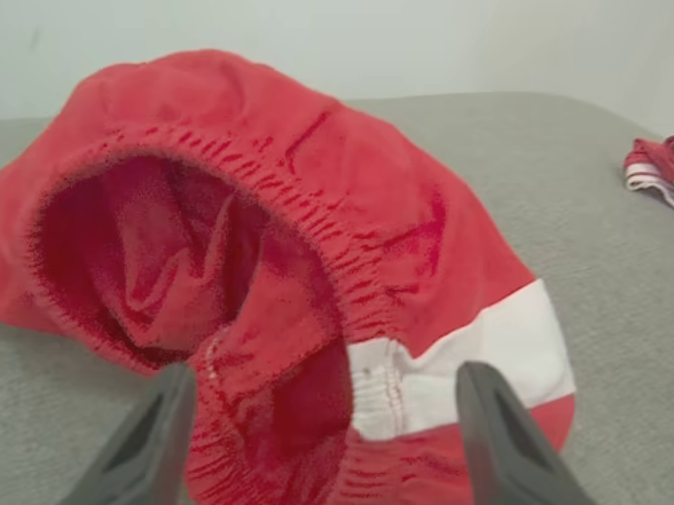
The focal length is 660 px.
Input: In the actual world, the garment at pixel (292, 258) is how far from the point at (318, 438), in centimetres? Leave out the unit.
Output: 4.8
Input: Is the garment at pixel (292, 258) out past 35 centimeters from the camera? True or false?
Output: False
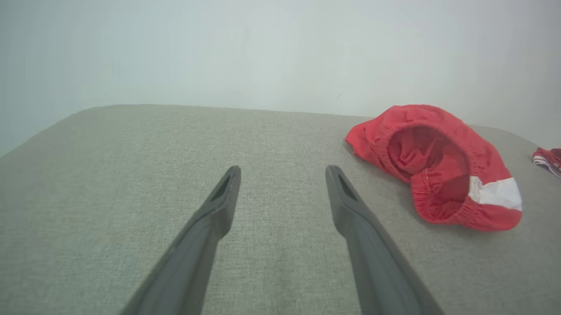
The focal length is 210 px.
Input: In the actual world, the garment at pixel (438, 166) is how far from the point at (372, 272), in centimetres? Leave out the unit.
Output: 21.0
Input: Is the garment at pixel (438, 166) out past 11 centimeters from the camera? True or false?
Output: True
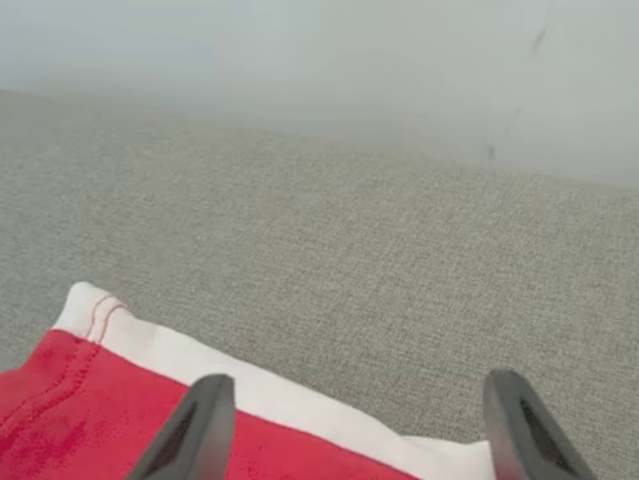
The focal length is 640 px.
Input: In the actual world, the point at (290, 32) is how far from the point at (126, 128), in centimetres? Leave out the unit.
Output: 16.8
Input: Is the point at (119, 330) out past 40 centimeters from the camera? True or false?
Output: False
